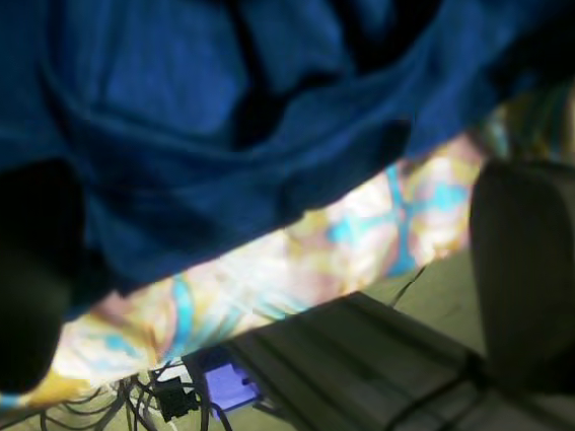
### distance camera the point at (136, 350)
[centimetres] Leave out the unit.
16.5

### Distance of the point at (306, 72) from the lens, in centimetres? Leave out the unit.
14.7

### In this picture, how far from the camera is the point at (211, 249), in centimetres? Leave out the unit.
14.3

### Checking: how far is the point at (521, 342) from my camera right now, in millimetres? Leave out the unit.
79

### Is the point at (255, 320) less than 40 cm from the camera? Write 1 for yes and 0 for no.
1

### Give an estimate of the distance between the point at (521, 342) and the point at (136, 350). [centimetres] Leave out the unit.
11.9

